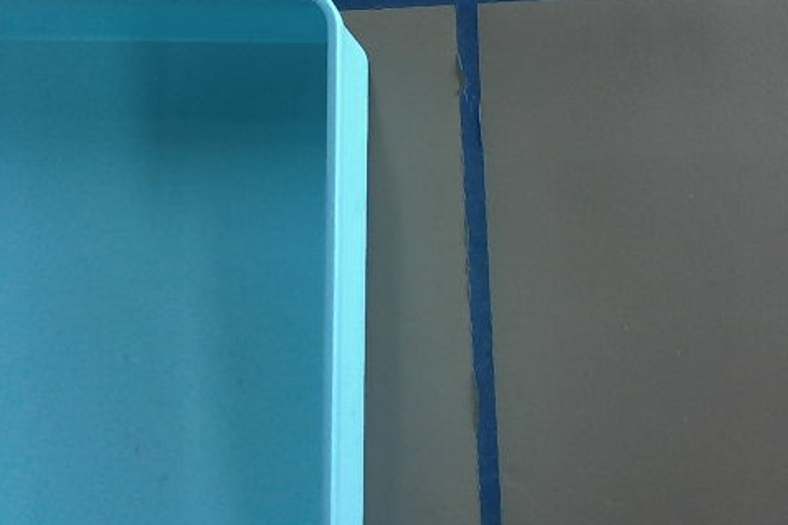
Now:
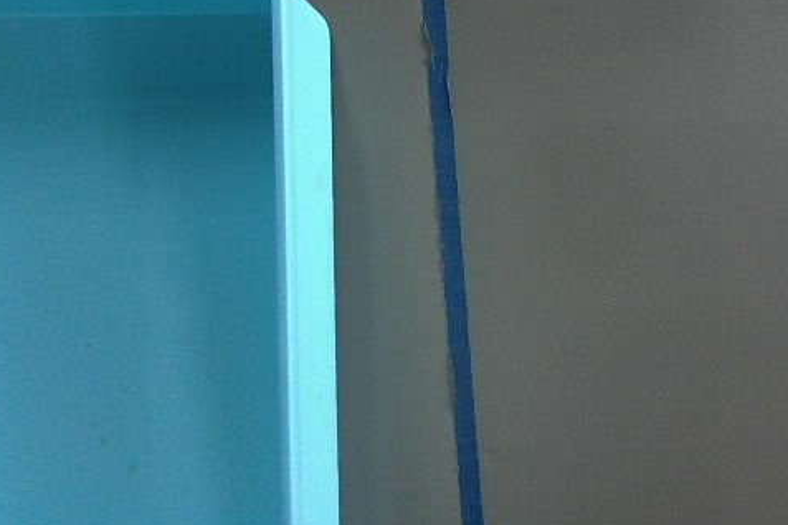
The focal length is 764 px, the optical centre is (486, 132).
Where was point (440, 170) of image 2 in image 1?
[469, 197]
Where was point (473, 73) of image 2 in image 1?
[503, 104]
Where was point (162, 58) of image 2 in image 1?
[206, 83]
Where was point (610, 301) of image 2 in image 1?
[630, 327]
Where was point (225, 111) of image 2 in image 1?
[265, 135]
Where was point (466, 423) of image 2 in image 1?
[488, 443]
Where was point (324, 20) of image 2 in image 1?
[363, 50]
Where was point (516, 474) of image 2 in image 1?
[535, 494]
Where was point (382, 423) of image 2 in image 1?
[407, 441]
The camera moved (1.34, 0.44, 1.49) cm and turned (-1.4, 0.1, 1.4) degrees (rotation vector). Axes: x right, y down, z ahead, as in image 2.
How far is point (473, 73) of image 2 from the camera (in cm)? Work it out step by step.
In image 1: (503, 104)
Lens distortion: small
Corrected for the turn = (503, 104) rotated by (1.4, -0.1, -1.4) degrees = (501, 85)
Parallax in x = 501 − 473 = 28 px
Pixels from centre = 501 − 486 = 15 px
Depth = (focal length × move right − pixels from centre × move ahead) / parallax = (764 × 1.34 − 15 × 1.49) / 28 = (1023.76 − 22.35) / 28 = 1001.41 / 28 = 35.8 cm
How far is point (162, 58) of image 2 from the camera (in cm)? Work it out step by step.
In image 1: (206, 83)
Lens distortion: small
Corrected for the turn = (206, 83) rotated by (1.4, -0.1, -1.4) degrees = (203, 71)
Parallax in x = 203 − 162 = 41 px
Pixels from centre = 203 − 486 = -283 px
Depth = (focal length × move right − pixels from centre × move ahead) / parallax = (764 × 1.34 − (-283) × 1.49) / 41 = (1023.76 − (-421.67)) / 41 = 1445.43 / 41 = 35.3 cm
